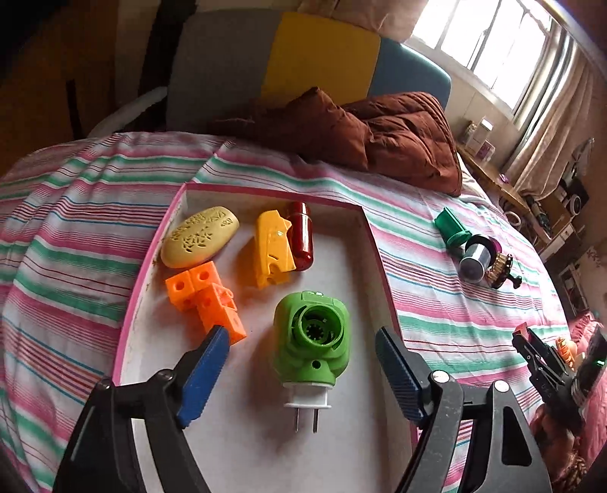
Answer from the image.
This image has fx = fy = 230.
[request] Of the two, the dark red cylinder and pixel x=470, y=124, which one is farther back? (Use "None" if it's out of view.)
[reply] pixel x=470, y=124
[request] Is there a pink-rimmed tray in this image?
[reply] Yes
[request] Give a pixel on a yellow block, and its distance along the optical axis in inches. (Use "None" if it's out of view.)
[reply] x=271, y=248, 7.1 inches
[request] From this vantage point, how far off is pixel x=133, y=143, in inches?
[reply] 11.1
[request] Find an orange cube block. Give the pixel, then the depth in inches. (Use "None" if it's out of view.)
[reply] x=205, y=298, 5.8 inches
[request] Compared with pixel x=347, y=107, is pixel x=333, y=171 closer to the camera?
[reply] Yes
